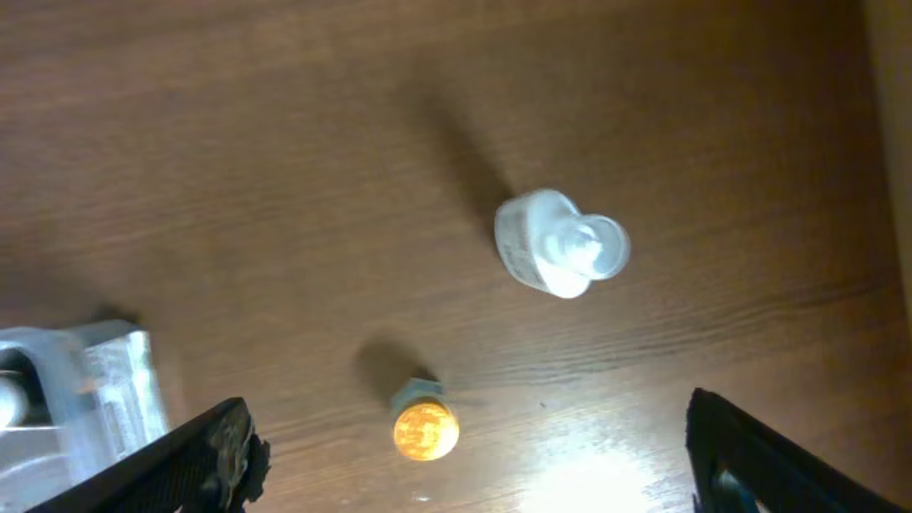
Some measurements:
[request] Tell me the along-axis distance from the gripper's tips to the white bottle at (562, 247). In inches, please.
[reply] 5.7 inches
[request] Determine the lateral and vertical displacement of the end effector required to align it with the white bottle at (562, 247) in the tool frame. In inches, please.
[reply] Right by 2.2 inches and down by 0.9 inches
